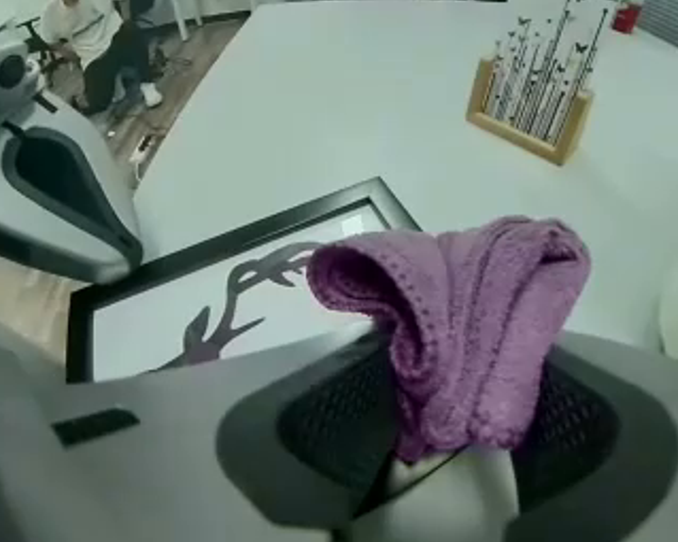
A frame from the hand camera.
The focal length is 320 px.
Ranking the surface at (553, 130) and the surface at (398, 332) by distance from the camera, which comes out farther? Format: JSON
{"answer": "surface at (553, 130)"}

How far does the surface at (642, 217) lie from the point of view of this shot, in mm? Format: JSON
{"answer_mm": 164}

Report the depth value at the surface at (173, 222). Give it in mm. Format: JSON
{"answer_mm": 226}

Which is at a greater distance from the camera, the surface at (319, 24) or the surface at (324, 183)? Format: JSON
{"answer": "surface at (319, 24)"}

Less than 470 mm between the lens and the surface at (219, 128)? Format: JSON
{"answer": true}

